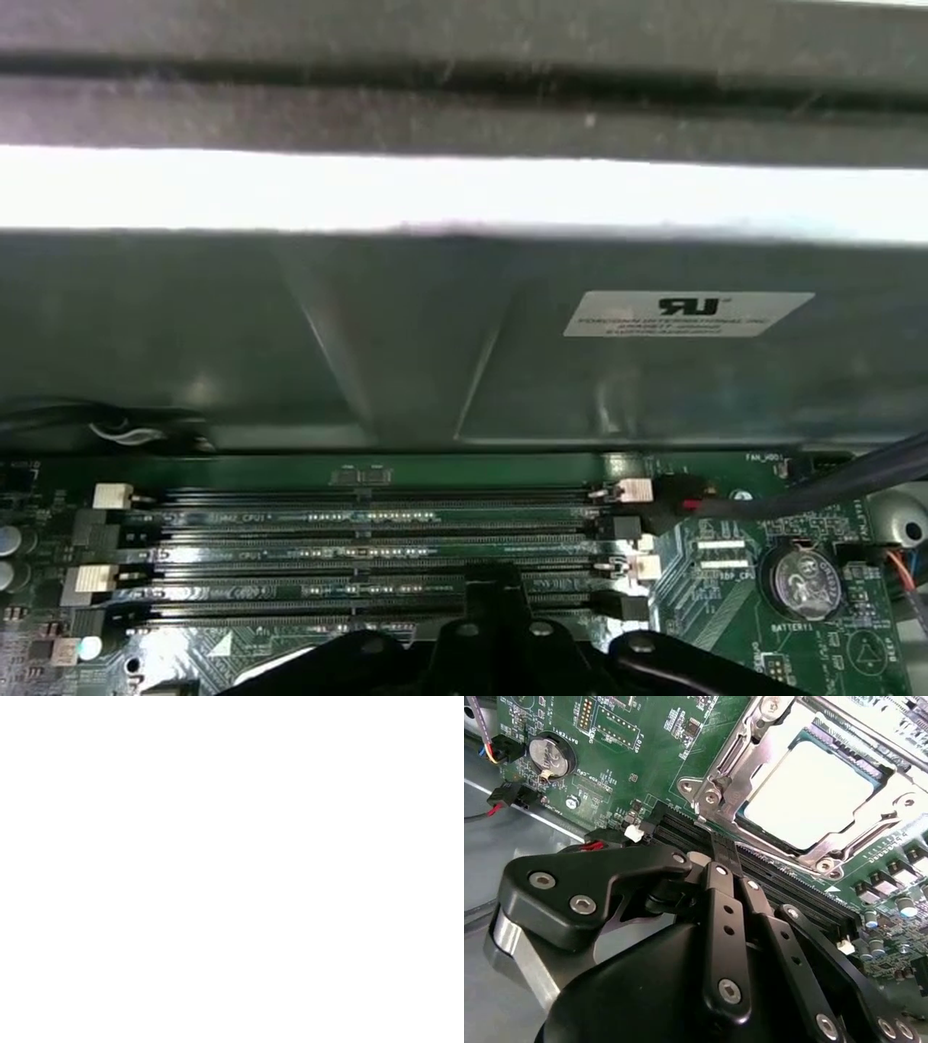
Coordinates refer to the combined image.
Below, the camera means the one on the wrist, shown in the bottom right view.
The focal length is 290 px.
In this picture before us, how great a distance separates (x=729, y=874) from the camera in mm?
121

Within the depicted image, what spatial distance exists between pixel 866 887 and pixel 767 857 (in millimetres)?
56

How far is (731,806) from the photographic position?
0.440ft

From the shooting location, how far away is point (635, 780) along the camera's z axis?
0.14 m

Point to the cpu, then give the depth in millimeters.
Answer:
(805, 796), 123 millimeters

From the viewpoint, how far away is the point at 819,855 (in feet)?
0.47

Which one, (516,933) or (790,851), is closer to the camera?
(516,933)

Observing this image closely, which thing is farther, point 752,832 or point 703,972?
point 752,832

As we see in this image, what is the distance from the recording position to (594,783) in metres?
0.15

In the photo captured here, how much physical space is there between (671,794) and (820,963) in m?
0.10

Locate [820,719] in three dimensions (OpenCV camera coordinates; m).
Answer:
(0.046, -0.055, 0.105)

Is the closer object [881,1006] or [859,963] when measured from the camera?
[881,1006]

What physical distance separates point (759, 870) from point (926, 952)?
130 mm

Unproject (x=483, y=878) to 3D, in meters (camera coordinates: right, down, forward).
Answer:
(-0.103, 0.005, 0.138)

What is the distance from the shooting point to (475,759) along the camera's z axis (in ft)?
0.56

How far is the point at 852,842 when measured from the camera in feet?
0.45

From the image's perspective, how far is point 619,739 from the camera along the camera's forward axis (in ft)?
0.43

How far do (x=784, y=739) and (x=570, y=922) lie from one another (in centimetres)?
9.9
